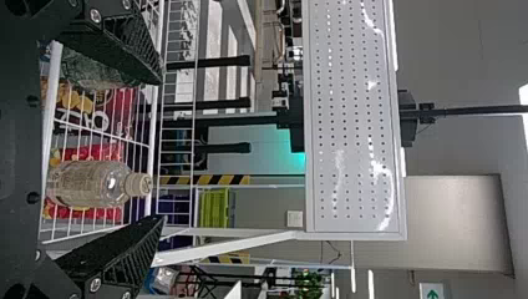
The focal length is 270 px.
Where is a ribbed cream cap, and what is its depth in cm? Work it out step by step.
Pixel: (138, 181)
Edges: (138, 173), (138, 196)
Size in the image = 196 - 173 = 23 px
True size ~ 2.9 cm
Depth = focal length * true size / size in the image = 270 * 2.9 / 23 = 34.0 cm
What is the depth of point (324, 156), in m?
0.556
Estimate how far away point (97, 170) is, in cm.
34.9
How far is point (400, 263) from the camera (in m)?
1.993
